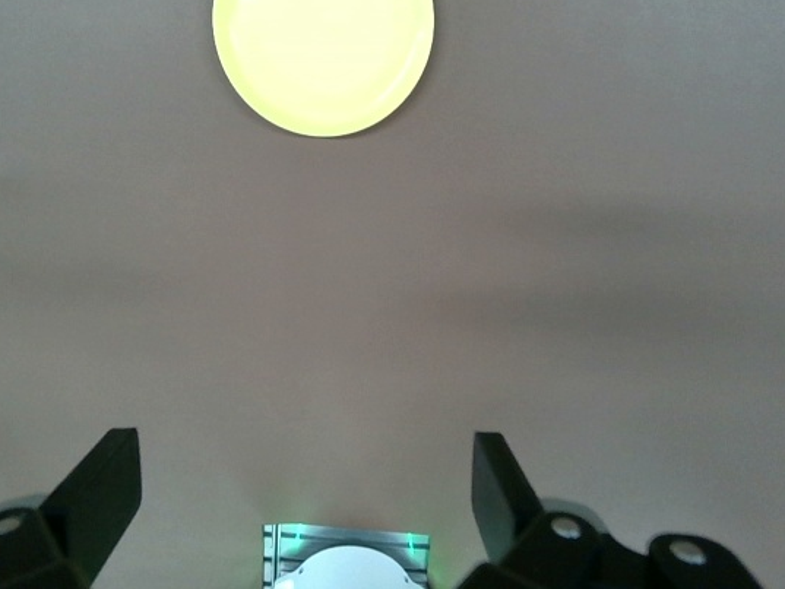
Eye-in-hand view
[request] With 60 cm more along my pointing direction, would I still be short of the yellow plate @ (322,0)?
[reply] no
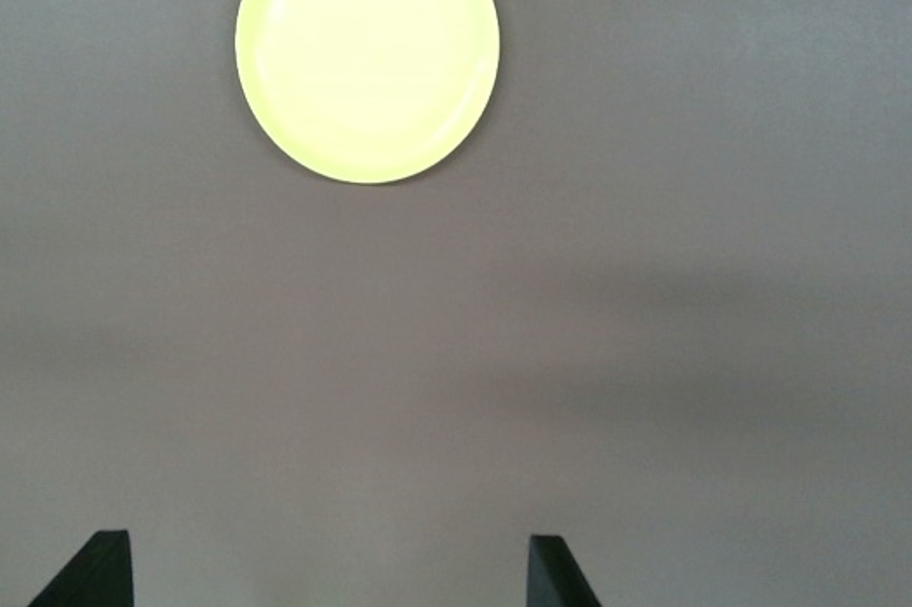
[request] With 60 cm more along my pointing direction, would I still be short of the yellow plate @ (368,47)?
[reply] no
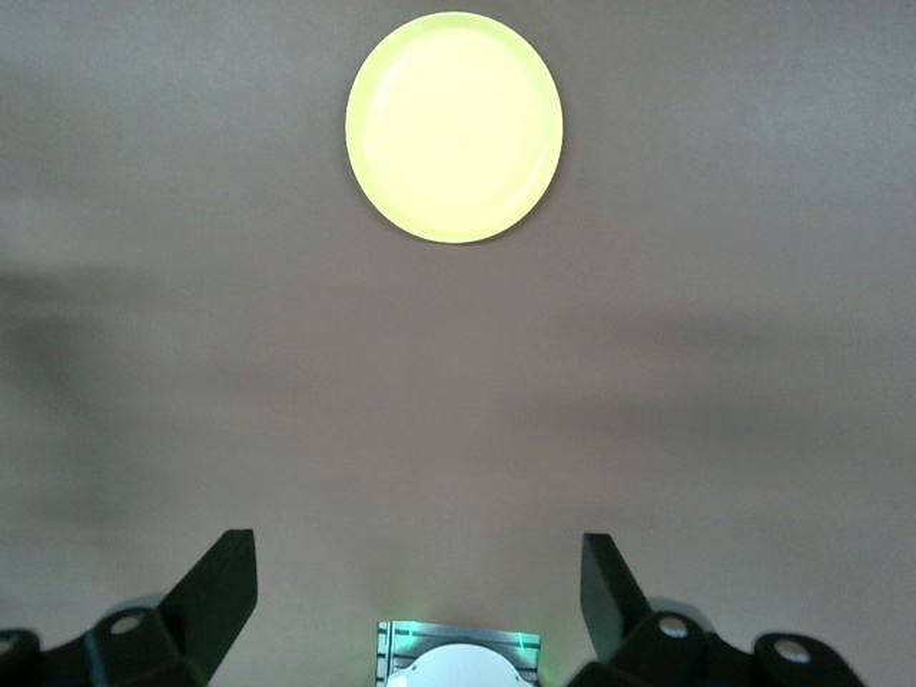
[request] With 20 cm more along my pointing direction, would I still be short of the yellow plate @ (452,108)?
[reply] yes
